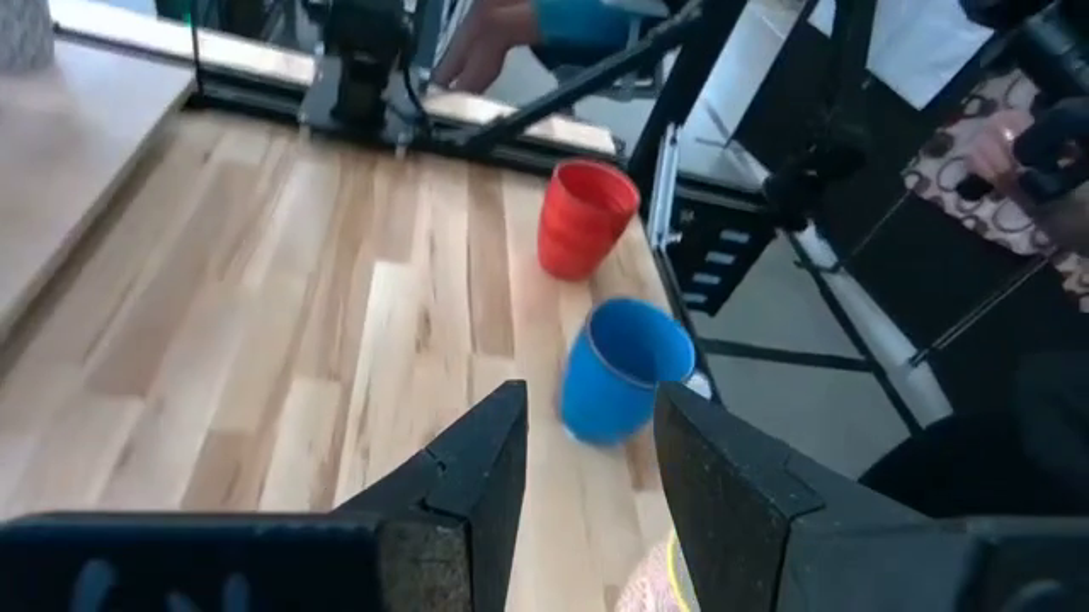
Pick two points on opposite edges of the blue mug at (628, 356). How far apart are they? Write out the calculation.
Real size ≈ 12.0 cm
Edges: (564, 423), (667, 316)
Apparent size = √((667 - 564)² + (423 - 316)²) = 149 px
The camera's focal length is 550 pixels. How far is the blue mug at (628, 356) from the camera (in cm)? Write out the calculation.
Distance = focal length · real size / apparent size = 550 · 12.0 / 149 = 44.3 cm
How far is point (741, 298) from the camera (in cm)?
218.1
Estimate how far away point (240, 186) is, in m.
0.539
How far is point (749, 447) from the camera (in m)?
0.077
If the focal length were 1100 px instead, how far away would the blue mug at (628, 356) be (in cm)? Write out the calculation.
Distance = focal length · real size / apparent size = 1100 · 12.0 / 149 = 88.6 cm
